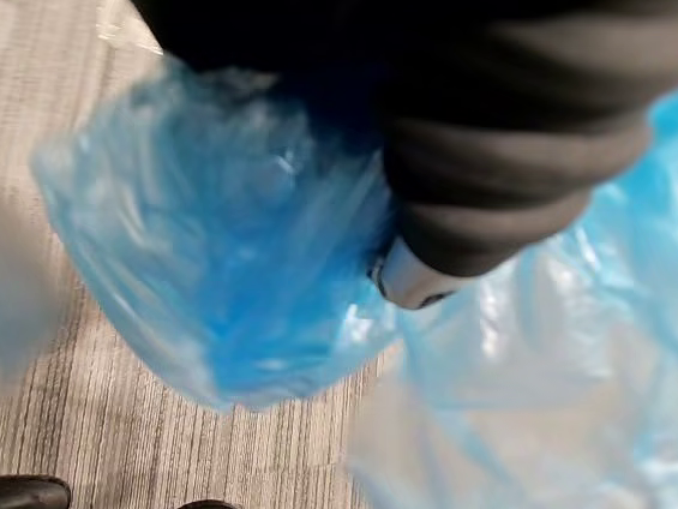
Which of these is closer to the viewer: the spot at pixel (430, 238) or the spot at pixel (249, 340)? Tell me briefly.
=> The spot at pixel (430, 238).
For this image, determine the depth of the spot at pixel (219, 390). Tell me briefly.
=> The depth is 4.8 inches.
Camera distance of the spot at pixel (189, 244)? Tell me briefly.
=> Maybe 4.2 inches.
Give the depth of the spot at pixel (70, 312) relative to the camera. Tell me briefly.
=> 20.0 inches or so.
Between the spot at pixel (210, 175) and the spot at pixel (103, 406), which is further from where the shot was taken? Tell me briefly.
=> The more distant is the spot at pixel (103, 406).
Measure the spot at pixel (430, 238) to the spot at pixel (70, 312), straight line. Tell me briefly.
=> Roughly 23.4 inches in a straight line.
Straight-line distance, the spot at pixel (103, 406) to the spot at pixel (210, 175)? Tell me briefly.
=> ~22.5 inches
